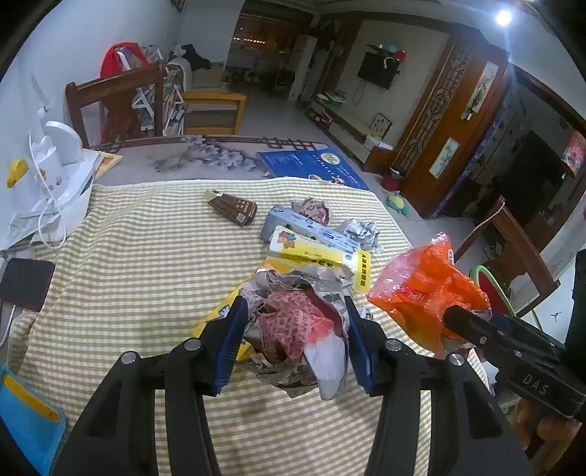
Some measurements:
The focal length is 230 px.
the spot at (260, 164) depth (from camera): 0.507 m.
the spot at (207, 100) depth estimate: 1.495 m.
measured depth of the spot at (194, 282): 0.271 m.
viewer distance to the spot at (468, 282): 0.143 m.
distant one of the spot at (409, 84), the spot at (349, 183): The spot at (409, 84).
lens-to-spot at (249, 167) distance: 0.490 m.
